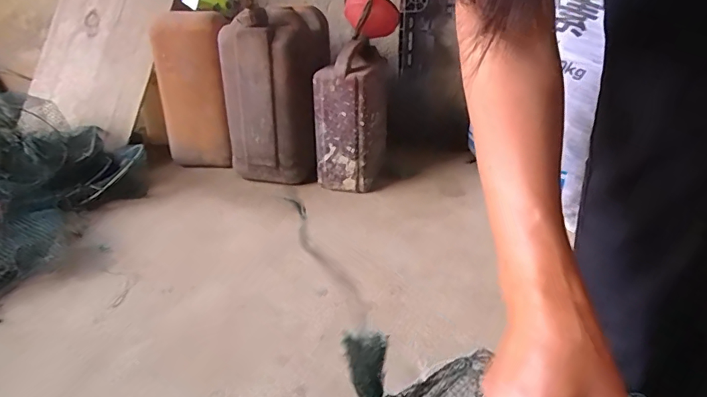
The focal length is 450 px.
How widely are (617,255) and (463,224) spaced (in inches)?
25.76

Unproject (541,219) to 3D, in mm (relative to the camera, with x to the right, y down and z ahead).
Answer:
(122, 14, 295)

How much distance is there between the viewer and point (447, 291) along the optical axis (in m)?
0.83

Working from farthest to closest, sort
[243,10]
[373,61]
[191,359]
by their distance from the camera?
1. [373,61]
2. [243,10]
3. [191,359]

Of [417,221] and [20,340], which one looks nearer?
[20,340]

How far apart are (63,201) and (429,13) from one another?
113.2cm

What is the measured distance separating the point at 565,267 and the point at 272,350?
0.55m

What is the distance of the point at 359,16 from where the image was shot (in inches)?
48.26

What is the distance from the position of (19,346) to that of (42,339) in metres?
0.03

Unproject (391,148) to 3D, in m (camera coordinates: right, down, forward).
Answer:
(0.124, -0.164, 1.456)

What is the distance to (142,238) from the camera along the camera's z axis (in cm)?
99.8

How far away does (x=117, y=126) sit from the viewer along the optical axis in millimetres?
1284

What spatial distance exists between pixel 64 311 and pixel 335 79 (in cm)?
72.1

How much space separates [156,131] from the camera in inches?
54.56

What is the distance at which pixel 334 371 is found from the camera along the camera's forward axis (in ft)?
2.21

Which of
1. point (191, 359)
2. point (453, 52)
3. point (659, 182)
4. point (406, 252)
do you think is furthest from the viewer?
point (453, 52)

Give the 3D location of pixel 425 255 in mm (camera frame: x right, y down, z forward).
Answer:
(149, 117, 937)

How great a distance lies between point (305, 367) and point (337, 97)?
2.105 feet

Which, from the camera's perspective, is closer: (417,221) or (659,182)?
(659,182)

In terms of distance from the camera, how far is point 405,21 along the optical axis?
4.553 ft

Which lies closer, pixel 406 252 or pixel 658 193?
pixel 658 193

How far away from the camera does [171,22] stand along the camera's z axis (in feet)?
3.92

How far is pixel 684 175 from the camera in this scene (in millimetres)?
377
